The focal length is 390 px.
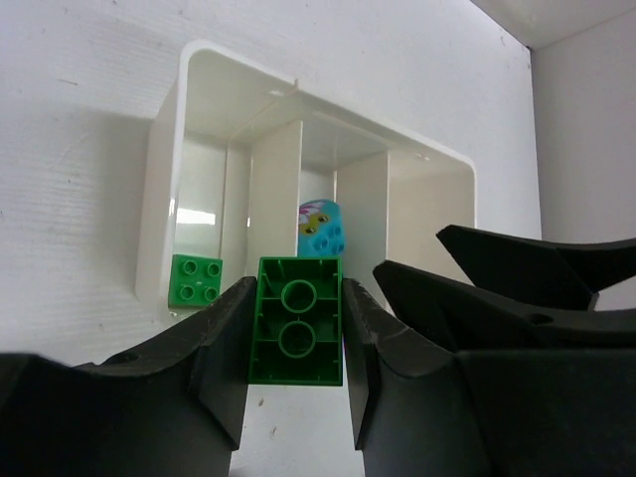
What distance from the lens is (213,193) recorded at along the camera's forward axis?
0.923 feet

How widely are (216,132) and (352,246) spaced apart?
0.456 feet

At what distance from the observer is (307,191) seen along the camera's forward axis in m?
0.34

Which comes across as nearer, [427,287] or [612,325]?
[612,325]

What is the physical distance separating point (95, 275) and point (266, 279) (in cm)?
14.3

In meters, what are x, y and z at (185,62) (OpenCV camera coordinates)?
(-0.063, -0.086, 0.181)

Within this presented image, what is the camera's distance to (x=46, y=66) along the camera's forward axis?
0.731ft

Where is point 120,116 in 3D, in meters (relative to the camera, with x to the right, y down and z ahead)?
(-0.128, -0.082, 0.247)

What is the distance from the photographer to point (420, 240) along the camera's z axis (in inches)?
14.64

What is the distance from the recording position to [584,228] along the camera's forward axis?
0.66 m

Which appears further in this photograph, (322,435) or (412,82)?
(412,82)

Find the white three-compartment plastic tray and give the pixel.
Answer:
(164, 128)

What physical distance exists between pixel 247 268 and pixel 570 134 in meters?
0.67

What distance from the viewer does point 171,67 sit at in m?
0.27

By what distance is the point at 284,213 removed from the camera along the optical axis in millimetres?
254

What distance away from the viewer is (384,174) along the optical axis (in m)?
0.30

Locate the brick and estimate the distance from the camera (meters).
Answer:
(297, 343), 0.136 meters

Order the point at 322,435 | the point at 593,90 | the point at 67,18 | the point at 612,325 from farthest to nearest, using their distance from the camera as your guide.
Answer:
1. the point at 593,90
2. the point at 322,435
3. the point at 67,18
4. the point at 612,325

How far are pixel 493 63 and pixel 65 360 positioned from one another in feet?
2.15
